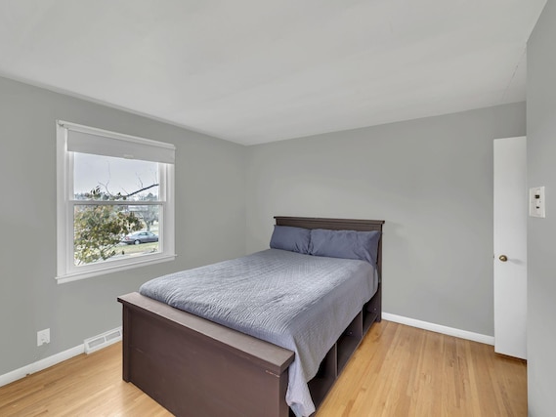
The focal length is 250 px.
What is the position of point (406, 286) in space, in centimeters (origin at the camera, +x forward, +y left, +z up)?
(280, -148, -89)

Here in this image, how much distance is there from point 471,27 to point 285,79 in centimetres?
116

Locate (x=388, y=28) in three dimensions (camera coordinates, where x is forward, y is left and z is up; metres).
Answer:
(1.33, -0.60, 0.97)

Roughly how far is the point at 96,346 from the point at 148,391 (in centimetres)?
100

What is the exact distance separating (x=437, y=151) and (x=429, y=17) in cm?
170

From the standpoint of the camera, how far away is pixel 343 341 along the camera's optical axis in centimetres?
238

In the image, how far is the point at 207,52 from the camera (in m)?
1.59

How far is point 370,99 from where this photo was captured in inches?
88.6

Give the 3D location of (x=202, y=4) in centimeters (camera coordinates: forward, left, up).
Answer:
(121, 35, 96)

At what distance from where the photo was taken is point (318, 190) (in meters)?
3.47

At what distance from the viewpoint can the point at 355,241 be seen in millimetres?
2886

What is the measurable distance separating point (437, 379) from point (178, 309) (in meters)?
2.02

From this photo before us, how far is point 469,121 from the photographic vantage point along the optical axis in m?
2.44

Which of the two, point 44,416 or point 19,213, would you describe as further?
point 19,213

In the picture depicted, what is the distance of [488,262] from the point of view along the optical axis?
235cm

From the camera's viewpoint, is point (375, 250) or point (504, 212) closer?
point (504, 212)

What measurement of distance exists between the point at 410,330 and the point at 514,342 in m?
0.87

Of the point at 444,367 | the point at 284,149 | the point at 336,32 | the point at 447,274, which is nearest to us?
the point at 336,32

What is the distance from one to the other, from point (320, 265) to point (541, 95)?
2.04m

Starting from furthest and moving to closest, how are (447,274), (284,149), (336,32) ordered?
(284,149) → (447,274) → (336,32)

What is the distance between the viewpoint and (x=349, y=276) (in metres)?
2.24

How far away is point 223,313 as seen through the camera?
157 centimetres

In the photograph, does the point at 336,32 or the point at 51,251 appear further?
the point at 51,251
